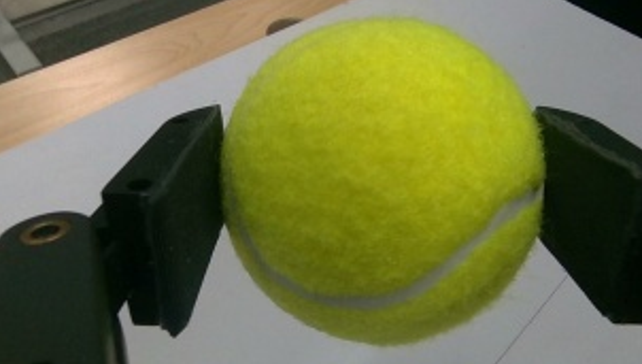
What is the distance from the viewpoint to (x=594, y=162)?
0.079 metres

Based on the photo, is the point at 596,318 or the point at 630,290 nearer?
the point at 630,290

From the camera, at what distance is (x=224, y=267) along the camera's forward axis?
263mm

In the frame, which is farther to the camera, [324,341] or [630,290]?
[324,341]

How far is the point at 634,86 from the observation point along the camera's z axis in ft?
1.283

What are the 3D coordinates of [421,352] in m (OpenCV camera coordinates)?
(0.052, 0.088, 0.236)

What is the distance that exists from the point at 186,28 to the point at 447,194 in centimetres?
44.1

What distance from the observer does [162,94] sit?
0.354 m

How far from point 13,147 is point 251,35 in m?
0.227

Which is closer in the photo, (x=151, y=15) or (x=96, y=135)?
(x=96, y=135)

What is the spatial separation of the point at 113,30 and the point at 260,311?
1.624 m

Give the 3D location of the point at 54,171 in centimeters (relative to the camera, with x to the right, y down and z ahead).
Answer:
(-17.0, -0.7, 30.2)

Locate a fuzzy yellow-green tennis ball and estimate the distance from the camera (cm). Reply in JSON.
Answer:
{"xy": [383, 179], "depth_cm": 6.4}

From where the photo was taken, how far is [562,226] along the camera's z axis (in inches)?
3.48

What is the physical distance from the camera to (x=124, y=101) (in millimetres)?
348

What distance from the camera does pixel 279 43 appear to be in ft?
1.328

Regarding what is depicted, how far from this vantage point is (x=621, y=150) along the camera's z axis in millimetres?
79

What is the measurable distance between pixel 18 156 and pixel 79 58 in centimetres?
13.9
